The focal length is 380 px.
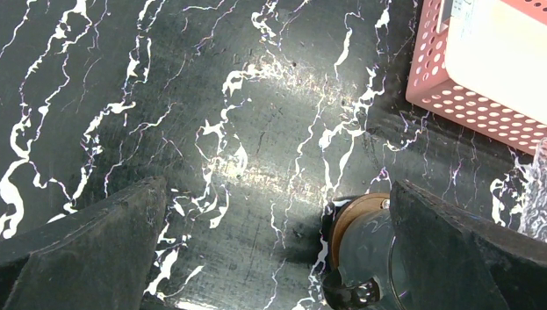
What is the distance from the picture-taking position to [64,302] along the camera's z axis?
8.4 centimetres

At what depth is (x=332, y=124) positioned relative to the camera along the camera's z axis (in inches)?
15.12

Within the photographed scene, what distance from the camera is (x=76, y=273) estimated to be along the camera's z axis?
0.288ft

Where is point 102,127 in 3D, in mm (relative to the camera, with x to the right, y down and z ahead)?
(-145, -23, 323)

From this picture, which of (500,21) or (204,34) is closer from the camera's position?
(204,34)

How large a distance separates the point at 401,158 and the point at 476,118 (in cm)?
9.2

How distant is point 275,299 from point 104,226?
26.7 cm

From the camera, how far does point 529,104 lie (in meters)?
0.461

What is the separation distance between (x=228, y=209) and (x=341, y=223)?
10.1 cm

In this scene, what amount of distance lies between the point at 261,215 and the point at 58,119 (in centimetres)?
19.0

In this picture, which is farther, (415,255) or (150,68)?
(150,68)

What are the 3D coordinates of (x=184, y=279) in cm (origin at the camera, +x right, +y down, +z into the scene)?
(-7.4, 10.4, 32.2)

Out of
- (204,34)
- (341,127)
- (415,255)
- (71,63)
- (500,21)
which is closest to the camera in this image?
(415,255)

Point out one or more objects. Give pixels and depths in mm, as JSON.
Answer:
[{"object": "black marbled table", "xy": [180, 60], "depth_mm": 351}]

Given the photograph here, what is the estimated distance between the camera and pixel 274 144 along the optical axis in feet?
1.192

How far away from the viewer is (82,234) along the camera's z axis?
0.090m

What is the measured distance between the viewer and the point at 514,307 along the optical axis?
0.231ft

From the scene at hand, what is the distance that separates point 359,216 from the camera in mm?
333
